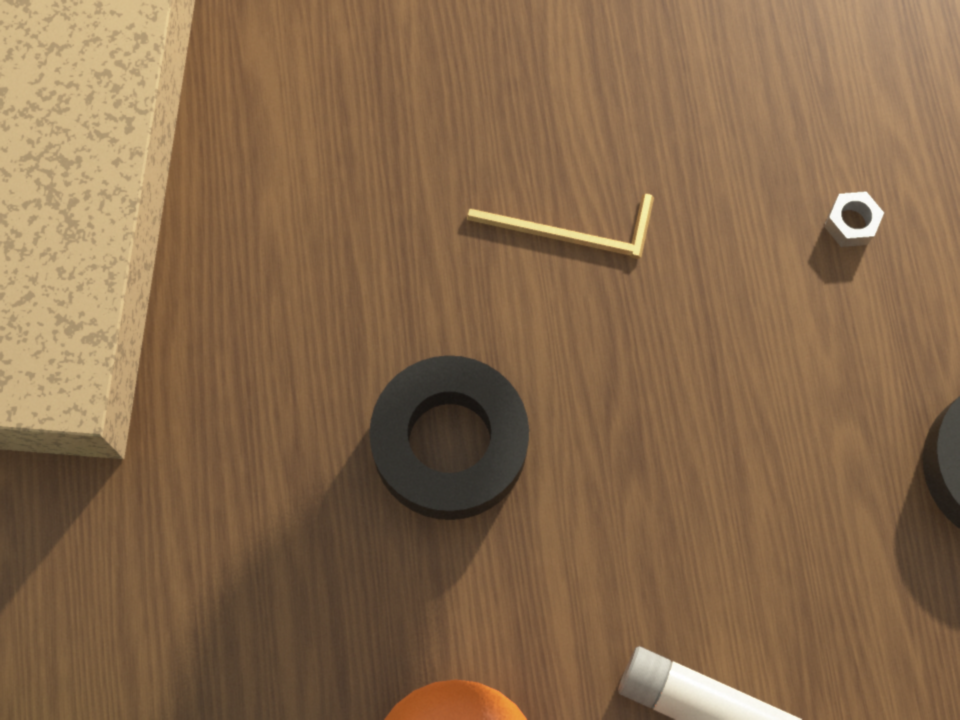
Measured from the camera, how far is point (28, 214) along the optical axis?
56.3 cm

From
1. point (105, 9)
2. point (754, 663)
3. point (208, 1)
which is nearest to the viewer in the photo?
point (754, 663)

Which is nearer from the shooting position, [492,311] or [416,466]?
[416,466]

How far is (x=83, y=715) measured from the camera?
21.47 inches

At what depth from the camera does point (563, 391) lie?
0.584m

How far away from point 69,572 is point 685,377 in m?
0.251

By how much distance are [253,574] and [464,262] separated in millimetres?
151

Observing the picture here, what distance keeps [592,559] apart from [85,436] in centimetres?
19.6

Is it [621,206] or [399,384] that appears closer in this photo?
[399,384]

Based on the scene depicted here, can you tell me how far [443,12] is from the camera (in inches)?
24.91

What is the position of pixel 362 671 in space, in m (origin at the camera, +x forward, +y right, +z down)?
(0.551, -0.044, 0.117)

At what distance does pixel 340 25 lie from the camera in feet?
2.068

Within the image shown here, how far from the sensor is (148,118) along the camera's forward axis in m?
0.575

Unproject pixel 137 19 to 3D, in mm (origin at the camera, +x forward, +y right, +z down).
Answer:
(588, -137, -136)

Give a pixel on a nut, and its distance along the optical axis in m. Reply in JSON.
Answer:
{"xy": [859, 206], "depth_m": 0.603}

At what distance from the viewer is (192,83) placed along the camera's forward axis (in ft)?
2.040

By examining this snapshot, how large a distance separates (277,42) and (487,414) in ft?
0.631

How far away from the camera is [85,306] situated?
1.812ft
